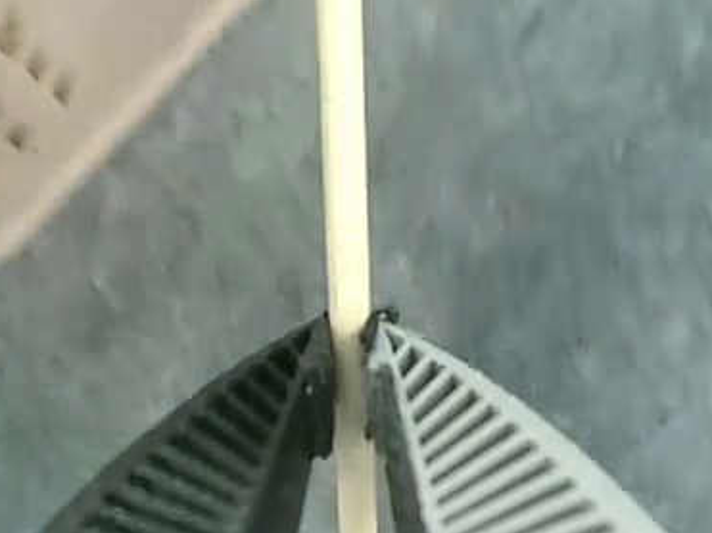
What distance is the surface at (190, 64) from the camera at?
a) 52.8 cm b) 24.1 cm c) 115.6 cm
b)
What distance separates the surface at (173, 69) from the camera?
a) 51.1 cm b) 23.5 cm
b)
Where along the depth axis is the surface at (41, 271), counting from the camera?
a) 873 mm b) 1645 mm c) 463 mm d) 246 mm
d)
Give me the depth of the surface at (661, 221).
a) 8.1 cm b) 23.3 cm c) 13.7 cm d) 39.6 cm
b)
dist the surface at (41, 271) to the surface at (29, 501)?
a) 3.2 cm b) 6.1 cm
b)
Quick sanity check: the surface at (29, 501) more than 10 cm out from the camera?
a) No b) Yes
b)
